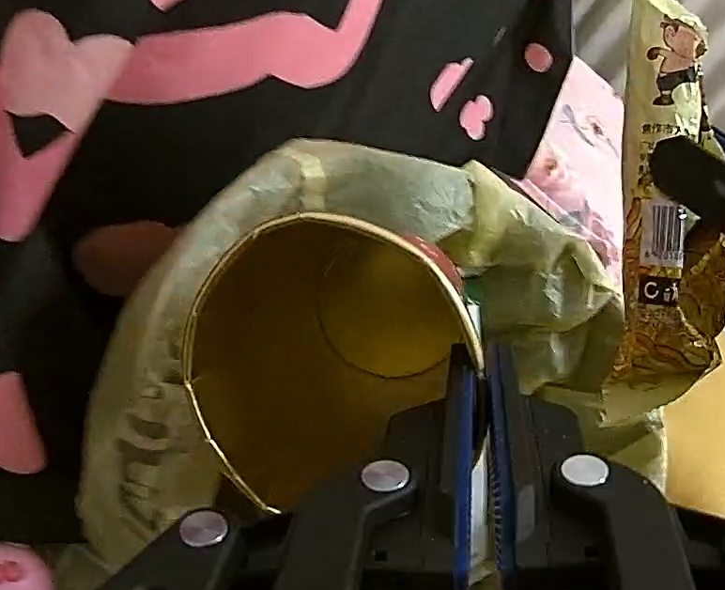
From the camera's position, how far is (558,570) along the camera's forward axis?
0.222 ft

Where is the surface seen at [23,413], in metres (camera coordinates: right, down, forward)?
(-0.126, 0.046, 0.183)

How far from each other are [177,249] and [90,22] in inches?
3.22

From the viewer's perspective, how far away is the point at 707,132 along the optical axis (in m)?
0.16

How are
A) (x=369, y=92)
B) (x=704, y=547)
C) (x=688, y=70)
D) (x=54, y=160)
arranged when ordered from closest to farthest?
(x=704, y=547), (x=688, y=70), (x=54, y=160), (x=369, y=92)

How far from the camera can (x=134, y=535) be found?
0.16 metres

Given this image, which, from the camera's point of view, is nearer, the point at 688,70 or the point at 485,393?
the point at 485,393

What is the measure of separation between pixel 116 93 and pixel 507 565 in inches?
8.23

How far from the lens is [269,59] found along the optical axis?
0.24 meters

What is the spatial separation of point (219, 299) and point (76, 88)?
0.10 meters

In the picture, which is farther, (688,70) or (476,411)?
(688,70)

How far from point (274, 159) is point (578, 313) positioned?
0.15 metres

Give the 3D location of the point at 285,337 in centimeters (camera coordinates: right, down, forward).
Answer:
(-2.2, 1.2, 15.9)

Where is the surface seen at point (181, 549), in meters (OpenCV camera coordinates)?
(-0.026, 0.035, 0.071)

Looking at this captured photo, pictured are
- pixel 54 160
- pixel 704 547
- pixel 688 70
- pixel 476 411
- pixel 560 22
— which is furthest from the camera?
pixel 560 22

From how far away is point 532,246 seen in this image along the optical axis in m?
0.25

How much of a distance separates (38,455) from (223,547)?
0.517 feet

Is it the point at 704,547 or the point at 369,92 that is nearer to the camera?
the point at 704,547

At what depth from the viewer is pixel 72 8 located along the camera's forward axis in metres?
0.16

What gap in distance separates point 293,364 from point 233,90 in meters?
0.14

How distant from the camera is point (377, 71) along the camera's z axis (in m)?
0.35

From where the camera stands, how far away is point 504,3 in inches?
23.61

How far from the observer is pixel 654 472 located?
21.8cm
